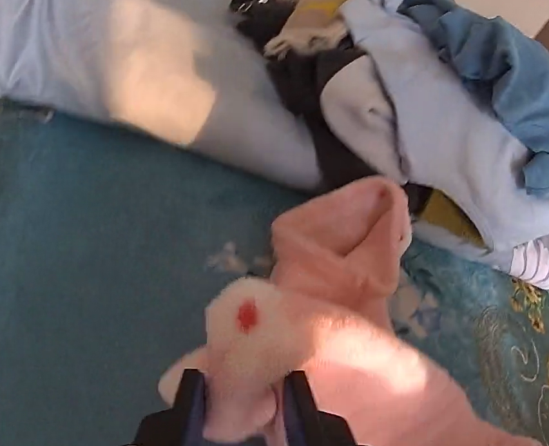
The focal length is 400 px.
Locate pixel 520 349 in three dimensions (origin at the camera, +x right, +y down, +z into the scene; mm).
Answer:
(308, 141, 402)

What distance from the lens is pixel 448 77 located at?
327 millimetres

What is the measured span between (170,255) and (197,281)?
3.0cm

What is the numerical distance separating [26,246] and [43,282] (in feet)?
0.112

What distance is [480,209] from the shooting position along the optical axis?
353mm

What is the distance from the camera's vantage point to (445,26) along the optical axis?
332 mm

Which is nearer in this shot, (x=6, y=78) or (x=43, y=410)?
(x=43, y=410)

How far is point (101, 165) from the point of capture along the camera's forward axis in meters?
0.326

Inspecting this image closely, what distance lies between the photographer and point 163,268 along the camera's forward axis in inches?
11.49

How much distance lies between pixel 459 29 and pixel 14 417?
0.475m

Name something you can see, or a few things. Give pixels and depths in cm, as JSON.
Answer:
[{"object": "teal flowered bedspread", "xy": [8, 274], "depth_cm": 23.1}]

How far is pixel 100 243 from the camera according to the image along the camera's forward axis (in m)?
0.281

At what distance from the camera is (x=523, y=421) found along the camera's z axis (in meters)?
0.324

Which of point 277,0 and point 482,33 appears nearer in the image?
point 482,33

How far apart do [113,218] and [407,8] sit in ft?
1.263

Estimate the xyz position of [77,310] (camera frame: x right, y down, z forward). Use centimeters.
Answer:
(-13.4, 5.7, 24.0)

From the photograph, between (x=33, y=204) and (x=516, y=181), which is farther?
(x=516, y=181)

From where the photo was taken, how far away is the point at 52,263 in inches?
9.95
